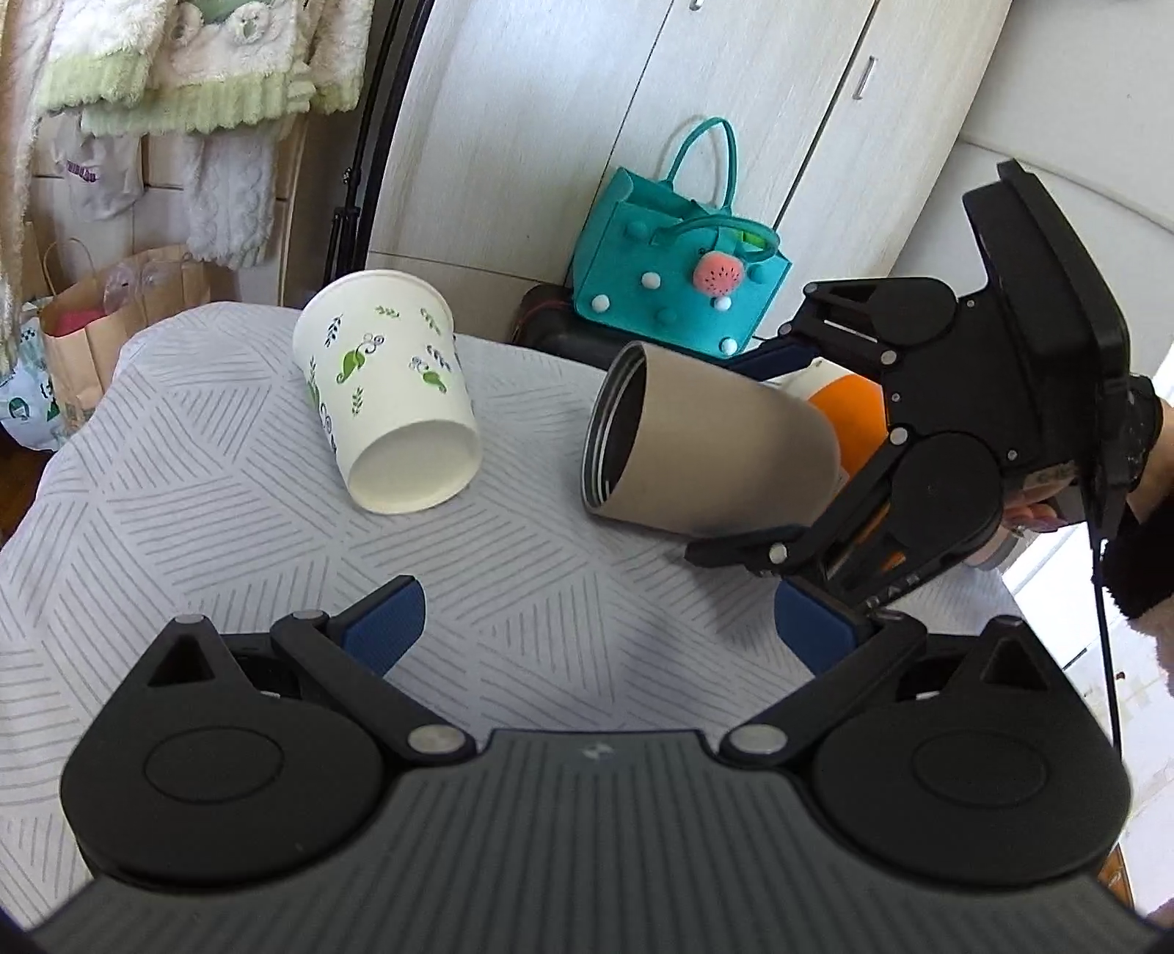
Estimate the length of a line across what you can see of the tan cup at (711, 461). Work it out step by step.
True size ≈ 7.3 cm
Endpoints: (687, 537), (740, 375)
Size in the image = √((740 − 687)² + (537 − 375)²) = 170 px
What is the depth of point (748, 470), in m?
0.215
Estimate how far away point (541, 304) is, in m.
0.838
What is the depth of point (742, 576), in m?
0.246
